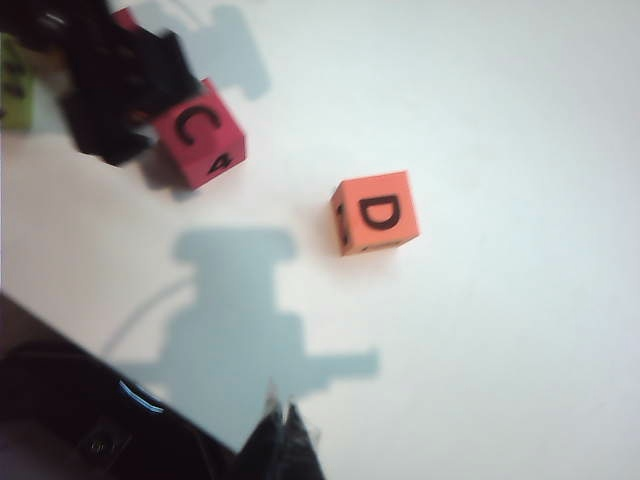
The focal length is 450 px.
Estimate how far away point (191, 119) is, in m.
0.324
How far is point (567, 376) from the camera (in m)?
0.388
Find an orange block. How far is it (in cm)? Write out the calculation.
Pixel: (372, 207)
Opposite edges: (366, 177), (381, 247)
Span in pixels = √((381 - 366)² + (247 - 177)²) = 72 px
Real span ≈ 5.3 cm
Distance from the camera = focal length × real span / span in pixels = 450 × 5.3 / 72 = 33.1 cm
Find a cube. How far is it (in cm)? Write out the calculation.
Pixel: (203, 139)
Opposite edges: (170, 153), (230, 116)
Span in pixels = √((230 - 170)² + (153 - 116)²) = 70 px
Real span ≈ 5.0 cm
Distance from the camera = focal length × real span / span in pixels = 450 × 5.0 / 70 = 32.1 cm
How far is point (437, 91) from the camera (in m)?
0.414
